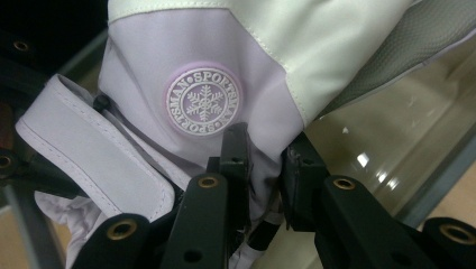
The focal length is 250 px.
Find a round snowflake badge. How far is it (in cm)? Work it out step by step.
Position in the image: (202, 102)
Edges: (177, 126), (228, 74)
Apparent size = √((228 − 177)² + (126 − 74)²) = 73 px
Physical size ≈ 2.6 cm
Distance from the camera = focal length × physical size ÷ apparent size = 250 × 2.6 ÷ 73 = 8.9 cm
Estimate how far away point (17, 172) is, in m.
0.10
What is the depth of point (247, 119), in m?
0.09
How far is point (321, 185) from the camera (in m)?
0.08
